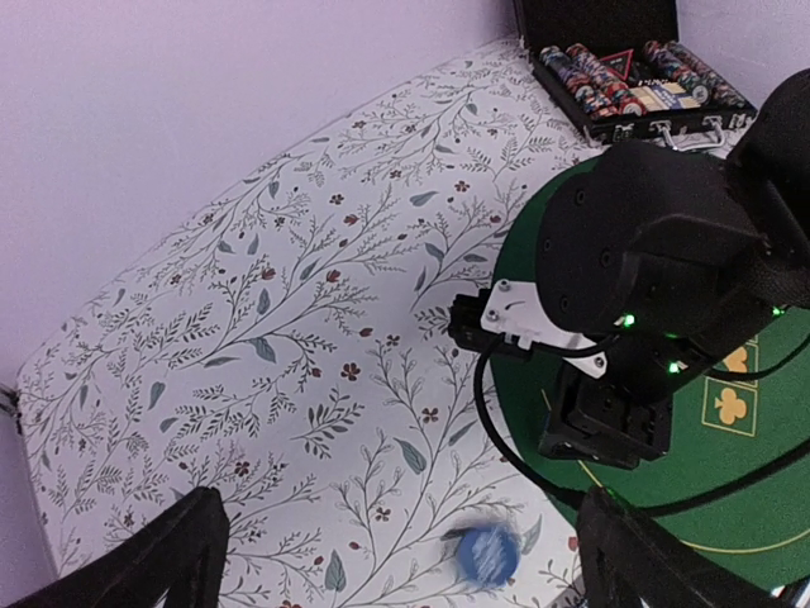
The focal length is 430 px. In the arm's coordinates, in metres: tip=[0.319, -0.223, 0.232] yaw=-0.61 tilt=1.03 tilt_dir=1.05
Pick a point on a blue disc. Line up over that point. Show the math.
Blue disc: pixel (487, 554)
Going straight down, the gripper lands at: (448, 536)
Error right in the picture ≈ 0.028 m
Error up in the picture ≈ -0.016 m
Picture right, in the arm's axes = (cos(yaw), sin(yaw)) = (cos(-0.61), sin(-0.61)) = (0.820, -0.573)
Picture up, in the arm's axes = (-sin(yaw), cos(yaw)) = (0.573, 0.820)
Move = error right × picture right + error up × picture up = 0.028 × (0.820, -0.573) + (-0.016) × (0.573, 0.820) = (0.014, -0.029) m
New position = tip + move = (0.319, -0.223) + (0.014, -0.029) = (0.333, -0.252) m
Length of the move = √(0.014² + (-0.029)²) = 0.032 m
Lined up to begin with (within 0.02 m)? 0.032 ≥ 0.02, so no
